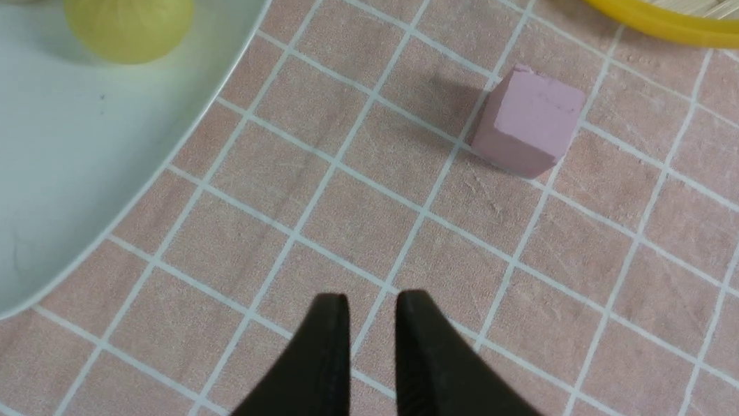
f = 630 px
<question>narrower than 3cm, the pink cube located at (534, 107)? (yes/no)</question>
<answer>No.</answer>
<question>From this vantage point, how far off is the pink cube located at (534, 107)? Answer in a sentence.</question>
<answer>The range from the camera to the pink cube located at (534, 107) is 28.7cm.</answer>
